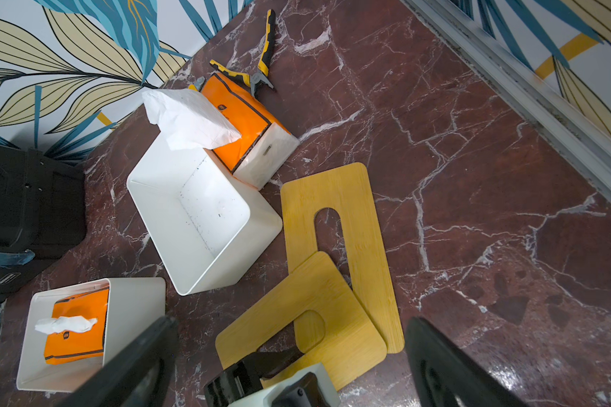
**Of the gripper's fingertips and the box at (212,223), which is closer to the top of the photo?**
the box at (212,223)

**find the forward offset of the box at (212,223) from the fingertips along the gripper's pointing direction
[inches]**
11.0

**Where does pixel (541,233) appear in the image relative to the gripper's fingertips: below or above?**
above

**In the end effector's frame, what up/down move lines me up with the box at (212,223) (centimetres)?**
down: 14.1

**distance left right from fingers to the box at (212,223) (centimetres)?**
left: 12.8

